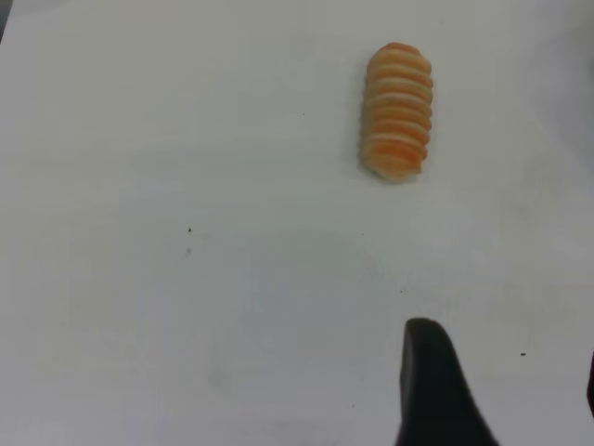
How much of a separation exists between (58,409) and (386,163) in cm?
33.5

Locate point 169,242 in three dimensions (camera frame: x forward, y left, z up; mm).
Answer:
(505, 119, -11)

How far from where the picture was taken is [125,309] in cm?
47.7

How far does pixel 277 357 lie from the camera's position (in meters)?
0.460

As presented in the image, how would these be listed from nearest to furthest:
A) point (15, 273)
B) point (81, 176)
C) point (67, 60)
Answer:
point (15, 273)
point (81, 176)
point (67, 60)

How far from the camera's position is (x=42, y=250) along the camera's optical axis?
0.500 m

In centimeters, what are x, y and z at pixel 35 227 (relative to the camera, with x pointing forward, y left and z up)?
(51.0, 23.8, 0.2)

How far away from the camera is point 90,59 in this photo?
1.955 feet

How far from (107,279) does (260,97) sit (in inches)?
9.25

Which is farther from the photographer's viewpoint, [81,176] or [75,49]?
[75,49]

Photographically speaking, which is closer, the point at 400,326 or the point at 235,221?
the point at 400,326

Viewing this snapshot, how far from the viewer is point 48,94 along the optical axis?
57.6cm

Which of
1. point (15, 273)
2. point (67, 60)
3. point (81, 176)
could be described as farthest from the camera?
point (67, 60)

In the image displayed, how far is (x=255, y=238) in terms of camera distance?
20.02 inches

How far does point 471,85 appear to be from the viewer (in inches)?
23.22

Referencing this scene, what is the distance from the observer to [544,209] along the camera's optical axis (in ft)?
1.724

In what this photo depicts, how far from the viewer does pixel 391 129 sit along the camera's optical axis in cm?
51.3

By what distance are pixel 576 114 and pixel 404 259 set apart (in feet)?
0.799

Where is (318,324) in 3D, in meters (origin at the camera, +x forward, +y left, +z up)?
(0.473, -0.013, -0.079)

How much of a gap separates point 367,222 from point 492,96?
0.652 ft

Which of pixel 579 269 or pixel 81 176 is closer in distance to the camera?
pixel 579 269

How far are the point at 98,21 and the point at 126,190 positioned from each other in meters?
0.215

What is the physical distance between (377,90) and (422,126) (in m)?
0.057
